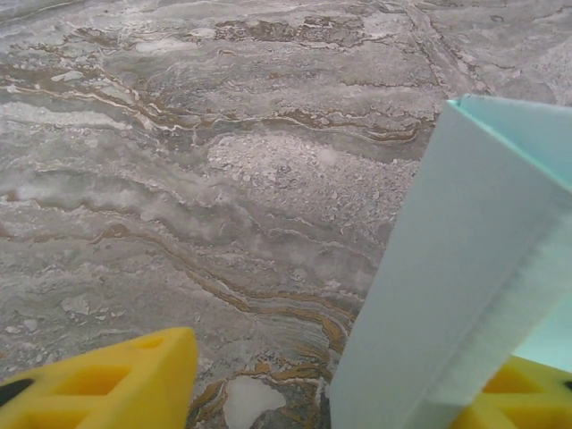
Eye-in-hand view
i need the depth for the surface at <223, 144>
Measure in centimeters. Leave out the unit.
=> 19.1
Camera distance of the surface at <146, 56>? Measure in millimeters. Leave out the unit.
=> 223
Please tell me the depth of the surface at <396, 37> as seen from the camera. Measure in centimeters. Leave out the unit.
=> 27.8
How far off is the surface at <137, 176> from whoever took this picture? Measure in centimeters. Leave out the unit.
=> 17.2
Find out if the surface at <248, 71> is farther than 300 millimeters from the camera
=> No.
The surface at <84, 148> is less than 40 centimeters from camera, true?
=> Yes.
